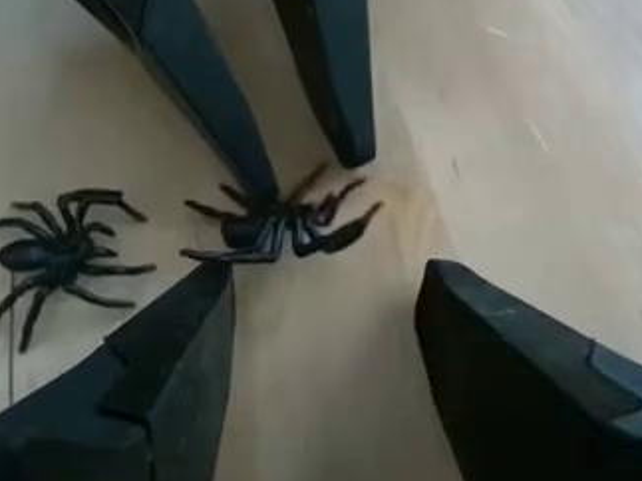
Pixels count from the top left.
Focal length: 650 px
Laterally, the black spider at (60, 251) lies away from the gripper tips by 50 millimetres to the left.
The approach depth from the fingertips to the black spider at (60, 251) is about 10 millimetres.
From the hand camera's perspective, the black spider at (60, 251) is offset from the gripper centerline by 4 millimetres up.
